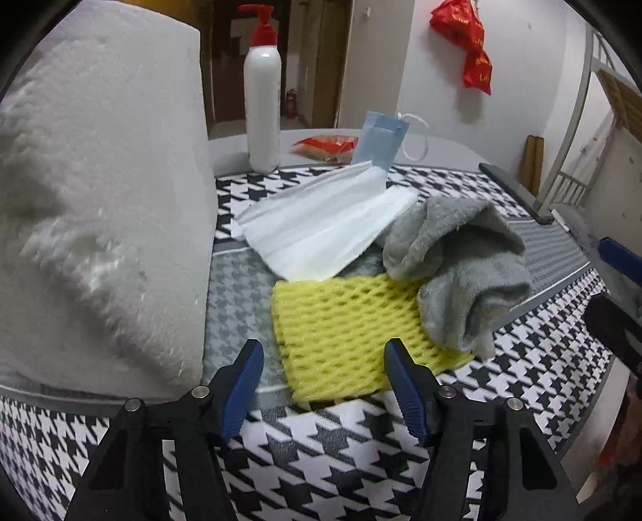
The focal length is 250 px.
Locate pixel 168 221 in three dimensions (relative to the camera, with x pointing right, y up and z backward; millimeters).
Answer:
(-65, 24, -88)

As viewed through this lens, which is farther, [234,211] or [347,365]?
[234,211]

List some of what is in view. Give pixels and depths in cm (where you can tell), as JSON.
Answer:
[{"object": "houndstooth cloth", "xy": [321, 461], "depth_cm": 9.1}, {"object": "yellow foam net", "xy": [341, 333]}, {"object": "blue mask packet", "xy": [379, 140], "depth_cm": 16.7}, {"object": "crumpled grey towel", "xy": [454, 261], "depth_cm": 12.4}, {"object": "red packet", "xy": [327, 144], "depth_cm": 26.9}, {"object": "big white foam block", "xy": [100, 200]}]

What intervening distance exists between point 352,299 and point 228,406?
0.285 feet

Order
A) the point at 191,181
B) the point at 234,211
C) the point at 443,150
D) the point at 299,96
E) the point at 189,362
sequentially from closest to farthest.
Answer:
1. the point at 189,362
2. the point at 191,181
3. the point at 234,211
4. the point at 443,150
5. the point at 299,96

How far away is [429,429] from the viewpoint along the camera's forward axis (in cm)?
6.0

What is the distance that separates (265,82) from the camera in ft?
0.562

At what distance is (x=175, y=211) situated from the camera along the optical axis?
0.096 meters

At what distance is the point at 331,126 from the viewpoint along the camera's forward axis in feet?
7.684

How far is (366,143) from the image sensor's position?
170 mm

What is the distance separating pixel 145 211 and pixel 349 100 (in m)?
1.899

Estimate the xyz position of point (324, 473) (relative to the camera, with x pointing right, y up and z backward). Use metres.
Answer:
(0.001, -0.089, -0.087)

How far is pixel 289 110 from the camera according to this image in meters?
2.818

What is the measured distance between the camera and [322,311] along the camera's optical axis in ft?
0.402

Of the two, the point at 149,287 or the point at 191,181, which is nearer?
the point at 149,287

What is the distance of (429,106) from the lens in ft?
3.288

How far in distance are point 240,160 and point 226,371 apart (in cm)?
27.1

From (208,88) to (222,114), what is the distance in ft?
1.783
